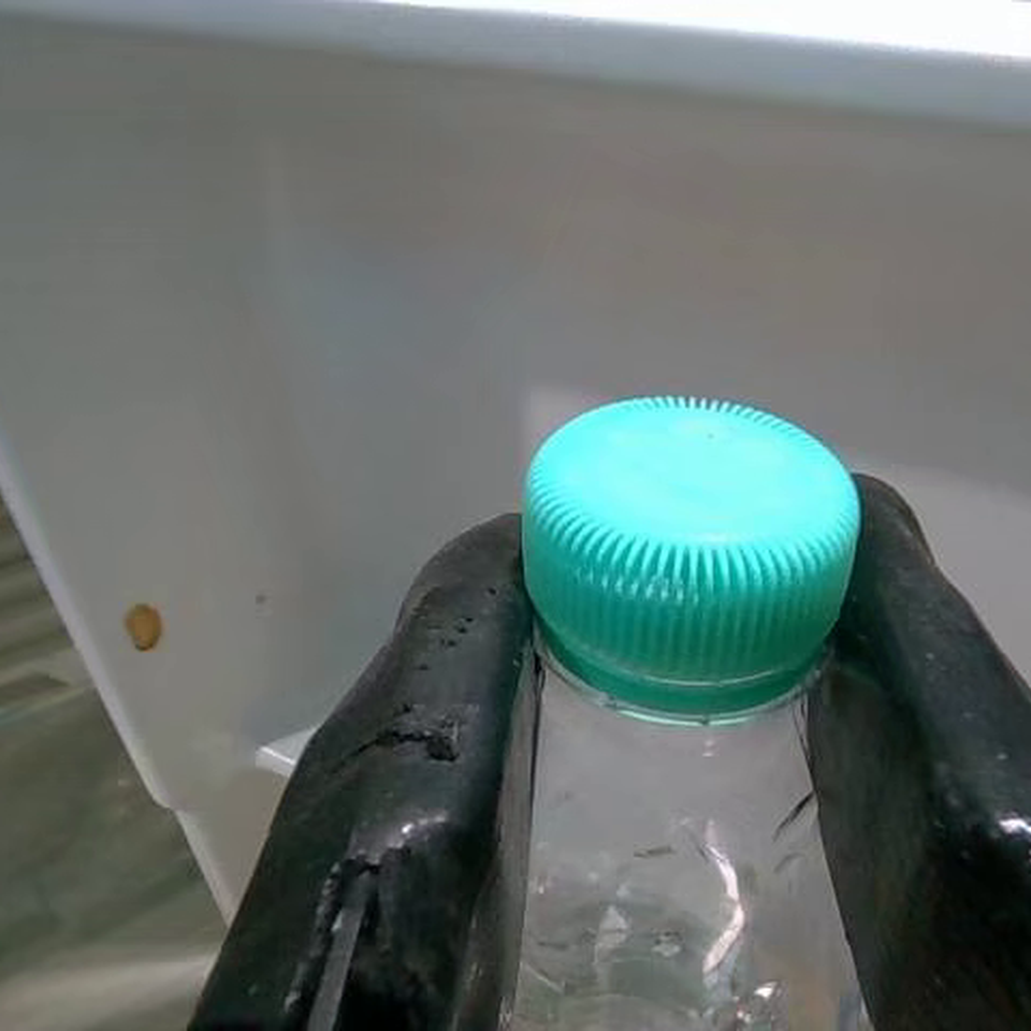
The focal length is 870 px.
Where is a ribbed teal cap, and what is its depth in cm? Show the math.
Pixel: (692, 525)
Opposite edges: (523, 546), (849, 568)
Size in the image = √((849 - 523)² + (568 - 546)²) = 327 px
Physical size ≈ 2.8 cm
Distance from the camera = focal length · physical size / size in the image = 870 · 2.8 / 327 = 7.4 cm
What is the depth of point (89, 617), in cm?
21.0
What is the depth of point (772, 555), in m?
0.07
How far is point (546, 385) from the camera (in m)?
0.21
